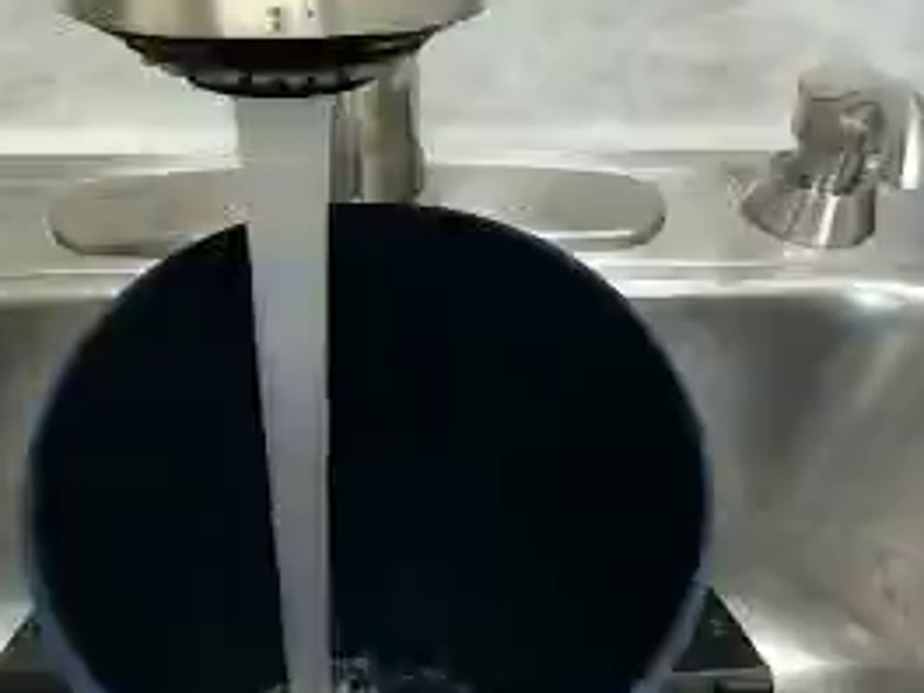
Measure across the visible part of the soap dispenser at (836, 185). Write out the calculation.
True size ≈ 6.4 cm
Edges: (808, 246), (887, 78)
Apparent size = sqrt((887 - 808)^2 + (246 - 78)^2) = 186 px
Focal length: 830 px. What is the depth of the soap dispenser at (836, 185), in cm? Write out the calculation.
Depth = focal length * true size / apparent size = 830 * 6.4 / 186 = 28.6 cm
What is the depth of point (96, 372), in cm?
11.4
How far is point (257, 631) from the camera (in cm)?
17.5
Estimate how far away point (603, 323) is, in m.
0.121
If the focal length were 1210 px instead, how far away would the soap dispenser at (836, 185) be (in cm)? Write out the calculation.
Depth = focal length * true size / apparent size = 1210 * 6.4 / 186 = 41.6 cm
